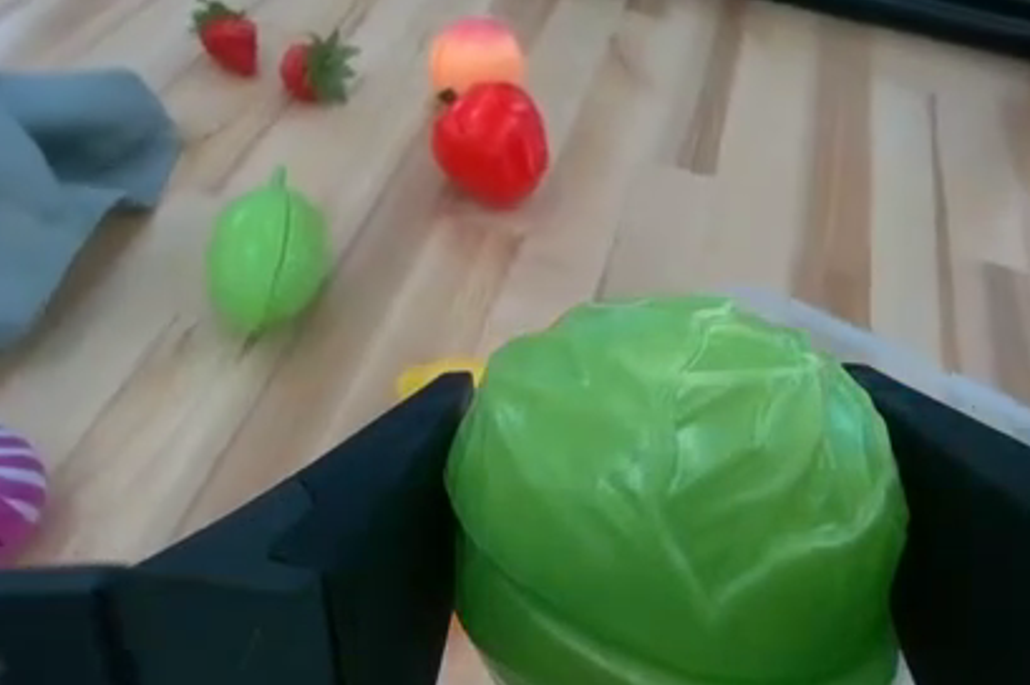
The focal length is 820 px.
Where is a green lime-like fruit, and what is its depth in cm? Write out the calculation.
Position in the image: (268, 255)
Edges: (209, 300), (324, 214)
Size in pixels = √((324 - 209)² + (300 - 214)²) = 144 px
Physical size ≈ 5.9 cm
Distance = focal length · physical size / size in pixels = 820 · 5.9 / 144 = 33.6 cm
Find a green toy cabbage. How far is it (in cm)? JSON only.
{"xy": [676, 482], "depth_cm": 7.0}
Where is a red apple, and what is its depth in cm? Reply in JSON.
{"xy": [494, 142], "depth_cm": 39.7}
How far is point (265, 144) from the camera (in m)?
0.440
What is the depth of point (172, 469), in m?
0.309
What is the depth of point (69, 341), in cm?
34.2
